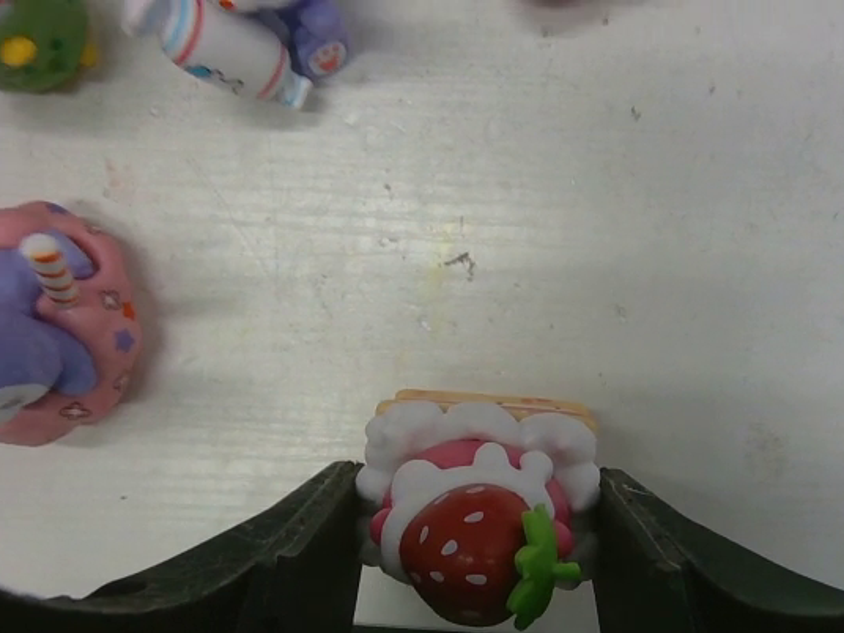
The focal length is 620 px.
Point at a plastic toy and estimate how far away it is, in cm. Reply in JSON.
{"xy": [59, 315], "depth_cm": 14.9}
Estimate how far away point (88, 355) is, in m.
0.155
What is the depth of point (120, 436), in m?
0.179
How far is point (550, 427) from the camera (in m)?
0.125
